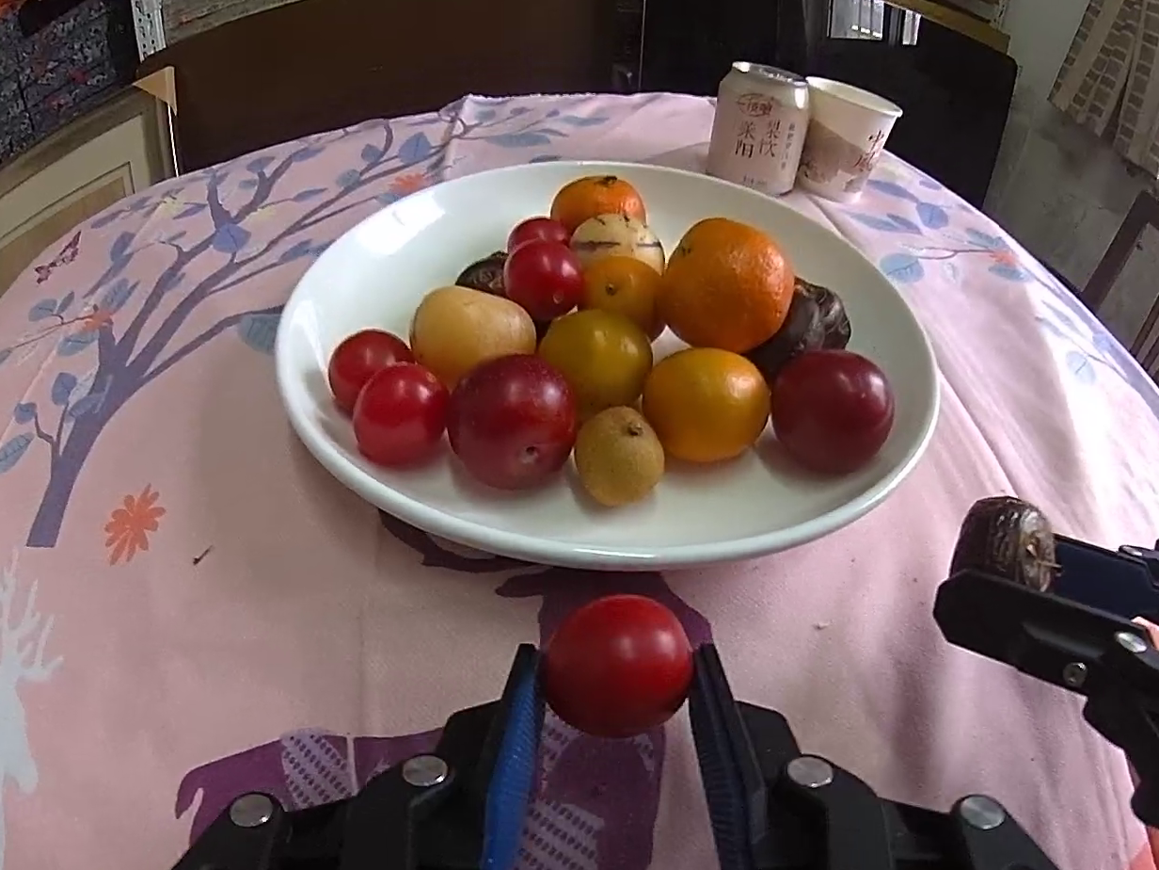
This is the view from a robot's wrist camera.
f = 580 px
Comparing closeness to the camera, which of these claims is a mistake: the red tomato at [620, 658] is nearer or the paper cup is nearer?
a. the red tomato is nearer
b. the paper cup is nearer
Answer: b
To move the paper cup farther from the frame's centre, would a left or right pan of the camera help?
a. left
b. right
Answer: a
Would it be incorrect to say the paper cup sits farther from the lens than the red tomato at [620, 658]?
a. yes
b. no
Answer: b
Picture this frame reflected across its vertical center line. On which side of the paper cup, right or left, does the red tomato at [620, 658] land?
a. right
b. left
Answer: a
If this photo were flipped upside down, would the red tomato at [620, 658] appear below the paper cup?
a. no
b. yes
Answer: a
